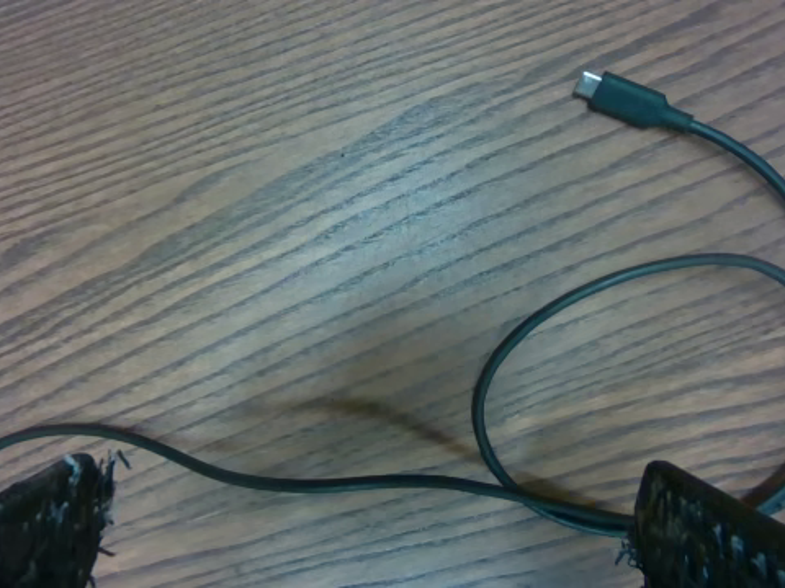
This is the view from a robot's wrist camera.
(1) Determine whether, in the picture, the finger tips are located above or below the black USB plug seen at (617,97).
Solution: below
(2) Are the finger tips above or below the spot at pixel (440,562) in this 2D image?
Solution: above
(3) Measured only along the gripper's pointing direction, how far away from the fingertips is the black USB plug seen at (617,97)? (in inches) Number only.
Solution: 5.0
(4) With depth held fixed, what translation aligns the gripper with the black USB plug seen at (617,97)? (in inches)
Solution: right by 3.2 / up by 2.2
